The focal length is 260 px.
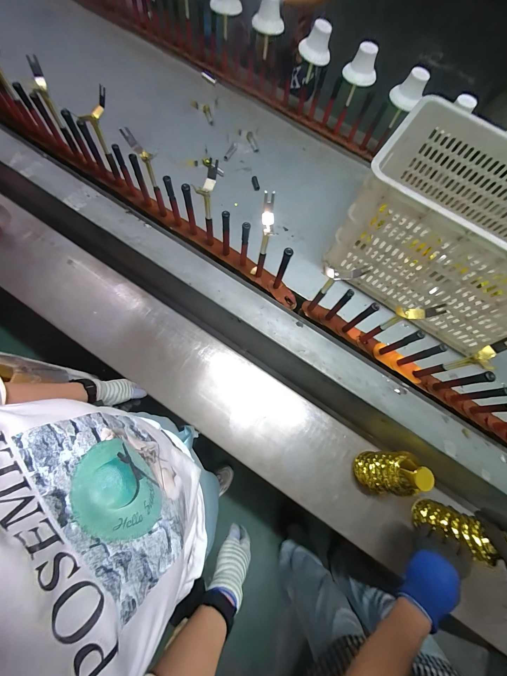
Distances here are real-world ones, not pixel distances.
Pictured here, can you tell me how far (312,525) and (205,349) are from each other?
3.474 feet

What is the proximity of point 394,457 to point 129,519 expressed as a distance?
643 millimetres

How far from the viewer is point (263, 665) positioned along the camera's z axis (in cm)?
112.9

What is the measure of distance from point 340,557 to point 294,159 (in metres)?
1.646

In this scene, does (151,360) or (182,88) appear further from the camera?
(182,88)

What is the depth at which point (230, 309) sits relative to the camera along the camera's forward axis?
26.32 inches

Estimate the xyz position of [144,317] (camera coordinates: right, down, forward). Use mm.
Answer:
(-350, -67, 824)

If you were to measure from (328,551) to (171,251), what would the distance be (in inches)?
56.58

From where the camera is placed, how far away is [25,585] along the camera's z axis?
14.9 cm

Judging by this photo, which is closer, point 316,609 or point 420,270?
point 420,270

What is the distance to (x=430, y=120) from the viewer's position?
2.083 ft

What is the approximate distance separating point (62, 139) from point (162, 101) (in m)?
0.392

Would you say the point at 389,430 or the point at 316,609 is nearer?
the point at 389,430

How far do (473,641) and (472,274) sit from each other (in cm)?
103.0

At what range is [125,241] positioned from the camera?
28.12 inches

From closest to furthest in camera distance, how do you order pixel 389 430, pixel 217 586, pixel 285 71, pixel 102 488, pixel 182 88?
1. pixel 102 488
2. pixel 217 586
3. pixel 389 430
4. pixel 182 88
5. pixel 285 71

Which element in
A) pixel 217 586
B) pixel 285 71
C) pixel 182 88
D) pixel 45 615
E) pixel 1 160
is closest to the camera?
pixel 45 615

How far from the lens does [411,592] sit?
50.9cm

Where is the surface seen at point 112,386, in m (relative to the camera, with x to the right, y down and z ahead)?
(-0.326, 0.114, 0.598)

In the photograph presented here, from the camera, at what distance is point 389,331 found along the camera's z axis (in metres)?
0.724

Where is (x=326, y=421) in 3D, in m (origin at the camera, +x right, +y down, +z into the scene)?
(0.222, 0.255, 0.786)

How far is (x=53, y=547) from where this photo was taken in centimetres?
17.5

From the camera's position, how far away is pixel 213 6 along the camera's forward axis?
2.593ft
